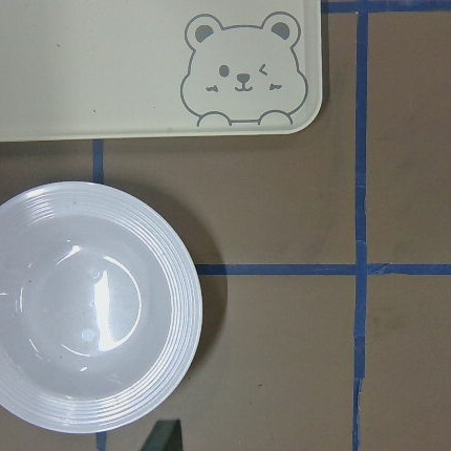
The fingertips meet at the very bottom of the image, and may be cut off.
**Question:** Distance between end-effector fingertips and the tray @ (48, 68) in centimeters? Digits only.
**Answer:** 43.1

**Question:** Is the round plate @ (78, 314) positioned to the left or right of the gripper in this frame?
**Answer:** left

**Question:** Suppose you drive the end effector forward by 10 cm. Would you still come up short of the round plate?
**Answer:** Yes

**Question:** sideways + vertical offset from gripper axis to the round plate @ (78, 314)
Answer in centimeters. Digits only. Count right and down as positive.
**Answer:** -21.1, 2.7

